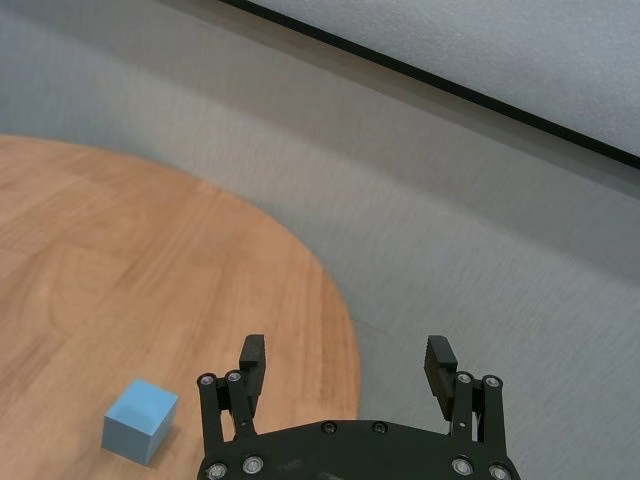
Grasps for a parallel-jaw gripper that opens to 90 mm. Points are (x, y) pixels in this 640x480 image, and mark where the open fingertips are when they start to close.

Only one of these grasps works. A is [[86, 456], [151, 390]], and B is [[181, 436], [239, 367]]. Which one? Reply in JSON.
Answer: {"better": "A", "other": "finger_hits_object"}

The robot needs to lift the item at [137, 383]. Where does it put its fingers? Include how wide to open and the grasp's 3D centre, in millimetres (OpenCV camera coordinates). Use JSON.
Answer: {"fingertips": [[101, 411], [179, 447]], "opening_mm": 53, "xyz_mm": [-112, 116, 243]}

